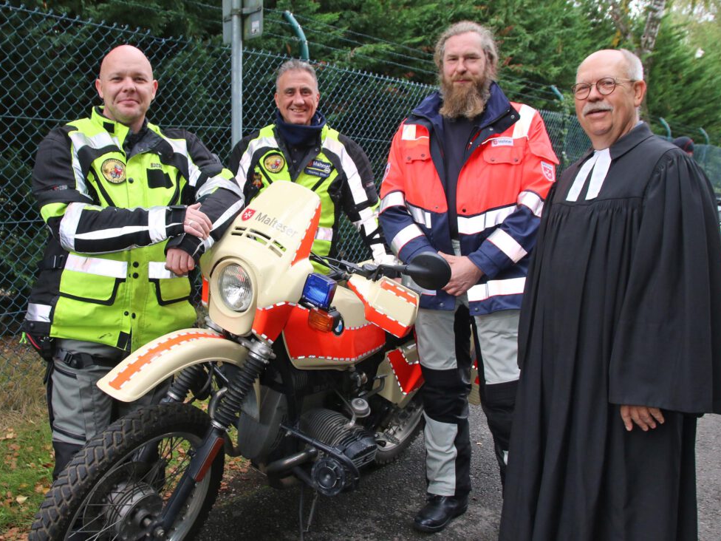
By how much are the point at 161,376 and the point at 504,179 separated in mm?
1555

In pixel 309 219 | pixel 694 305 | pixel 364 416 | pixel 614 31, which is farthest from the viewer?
pixel 614 31

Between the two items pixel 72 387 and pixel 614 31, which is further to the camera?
pixel 614 31

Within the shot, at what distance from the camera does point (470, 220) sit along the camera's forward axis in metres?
2.77

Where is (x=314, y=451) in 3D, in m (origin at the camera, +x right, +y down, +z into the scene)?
(-0.18, 0.72, 2.60)

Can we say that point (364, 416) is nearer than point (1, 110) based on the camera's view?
Yes

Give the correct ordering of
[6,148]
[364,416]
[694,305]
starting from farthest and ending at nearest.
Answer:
[6,148]
[364,416]
[694,305]

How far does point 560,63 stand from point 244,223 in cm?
948

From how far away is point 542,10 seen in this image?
9.80 metres

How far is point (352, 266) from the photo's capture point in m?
2.45

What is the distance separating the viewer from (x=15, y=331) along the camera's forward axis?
429 cm

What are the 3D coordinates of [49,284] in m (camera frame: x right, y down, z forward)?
(-1.16, 0.05, 2.44)

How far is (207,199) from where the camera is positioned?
8.11ft

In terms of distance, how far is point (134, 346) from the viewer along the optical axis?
2.49m

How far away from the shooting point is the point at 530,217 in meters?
2.68

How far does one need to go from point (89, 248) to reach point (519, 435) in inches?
64.3

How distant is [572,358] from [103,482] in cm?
155

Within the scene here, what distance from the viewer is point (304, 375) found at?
261 cm

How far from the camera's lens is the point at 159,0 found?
4.74 meters

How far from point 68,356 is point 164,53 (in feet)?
9.74

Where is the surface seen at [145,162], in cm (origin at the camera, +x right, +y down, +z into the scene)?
(-83, -42, 253)

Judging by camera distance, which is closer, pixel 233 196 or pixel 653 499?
pixel 653 499

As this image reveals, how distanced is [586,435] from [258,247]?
1.25m
